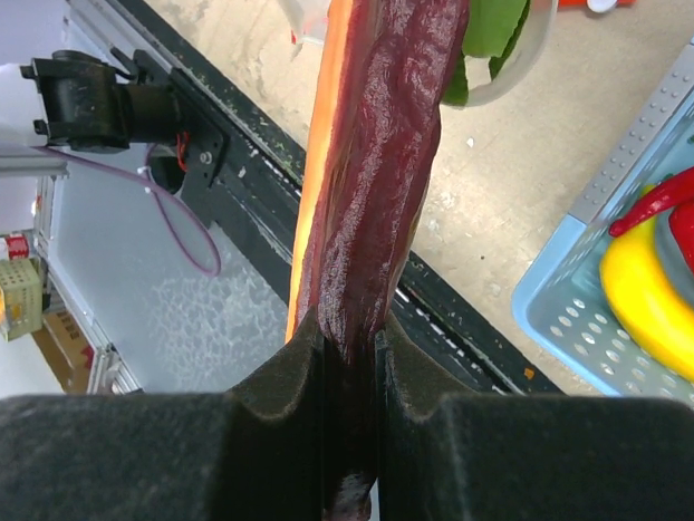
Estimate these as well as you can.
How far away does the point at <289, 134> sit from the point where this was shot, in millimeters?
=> The camera is 425 mm from the point at <289, 134>.
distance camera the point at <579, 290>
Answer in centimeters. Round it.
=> I'd say 28 cm.
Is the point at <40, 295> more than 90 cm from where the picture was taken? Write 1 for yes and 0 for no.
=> 1
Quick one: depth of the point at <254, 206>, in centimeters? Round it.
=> 47 cm, roughly.
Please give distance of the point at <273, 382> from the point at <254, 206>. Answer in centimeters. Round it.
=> 40 cm or so.
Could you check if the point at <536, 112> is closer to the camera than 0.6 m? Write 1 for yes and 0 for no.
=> 1
